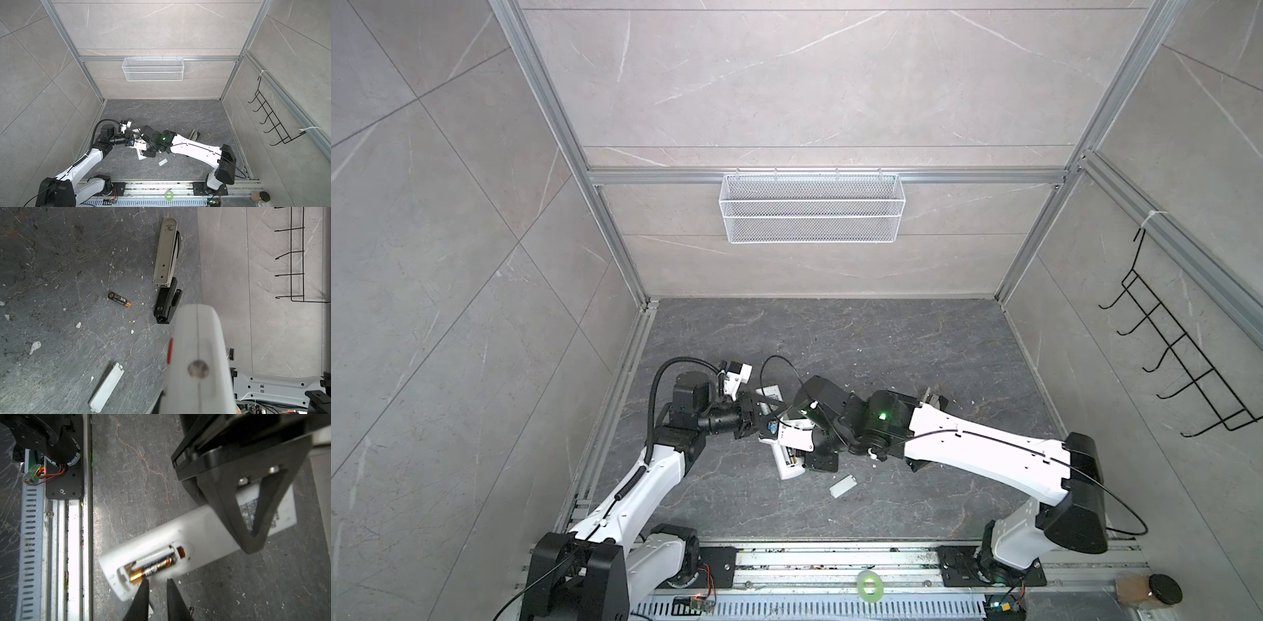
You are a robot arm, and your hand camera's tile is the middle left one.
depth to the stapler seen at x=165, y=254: 0.439 meters
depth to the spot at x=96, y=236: 0.287 meters
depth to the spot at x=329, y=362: 0.677 meters
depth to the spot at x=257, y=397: 0.454 meters
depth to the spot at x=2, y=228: 0.193 meters
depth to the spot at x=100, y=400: 0.303 meters
